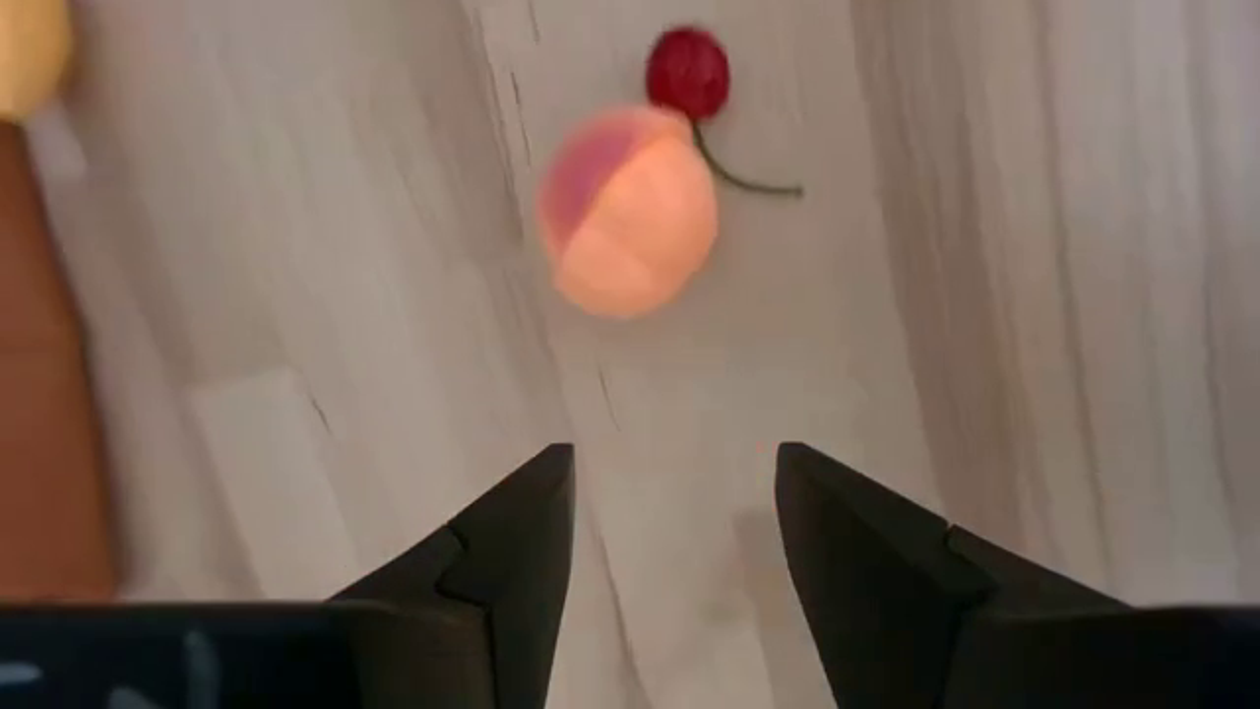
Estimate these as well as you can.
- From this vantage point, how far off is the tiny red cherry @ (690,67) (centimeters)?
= 17.5
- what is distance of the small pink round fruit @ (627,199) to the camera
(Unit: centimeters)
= 16.0
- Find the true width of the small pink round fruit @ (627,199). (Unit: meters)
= 0.048
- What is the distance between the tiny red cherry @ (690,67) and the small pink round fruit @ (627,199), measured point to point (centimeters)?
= 4.6
